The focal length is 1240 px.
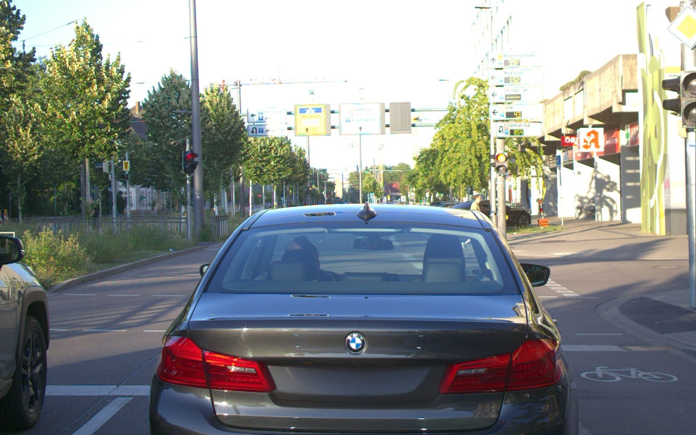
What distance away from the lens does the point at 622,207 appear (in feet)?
204

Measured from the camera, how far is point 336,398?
15.4ft

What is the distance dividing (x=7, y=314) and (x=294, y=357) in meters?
3.12

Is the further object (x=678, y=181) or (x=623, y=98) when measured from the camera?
(x=623, y=98)

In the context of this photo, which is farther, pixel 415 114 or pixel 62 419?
pixel 415 114

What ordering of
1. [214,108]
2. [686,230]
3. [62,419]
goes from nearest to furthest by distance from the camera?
[62,419]
[686,230]
[214,108]

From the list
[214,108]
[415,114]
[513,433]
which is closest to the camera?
[513,433]

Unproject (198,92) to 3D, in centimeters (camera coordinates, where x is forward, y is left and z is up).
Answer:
(5177, 613, 499)

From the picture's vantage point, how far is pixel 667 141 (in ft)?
142

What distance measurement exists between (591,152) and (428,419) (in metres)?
63.9

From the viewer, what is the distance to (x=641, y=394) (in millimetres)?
9768

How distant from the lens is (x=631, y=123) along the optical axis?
5515 cm

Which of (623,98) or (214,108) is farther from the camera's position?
(214,108)

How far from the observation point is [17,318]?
7417 mm

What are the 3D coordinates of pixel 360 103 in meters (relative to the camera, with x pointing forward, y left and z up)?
(75.04, -0.88, 6.61)

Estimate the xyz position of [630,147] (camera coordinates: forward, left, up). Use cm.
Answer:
(5592, -1283, 294)

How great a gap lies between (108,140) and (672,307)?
2124 cm

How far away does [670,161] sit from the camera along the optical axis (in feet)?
140

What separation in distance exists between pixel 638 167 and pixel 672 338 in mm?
42702

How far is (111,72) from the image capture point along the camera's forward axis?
34.6 meters

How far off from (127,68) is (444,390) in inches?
1223

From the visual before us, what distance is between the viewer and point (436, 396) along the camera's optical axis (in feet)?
14.9

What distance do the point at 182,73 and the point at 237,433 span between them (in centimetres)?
4865
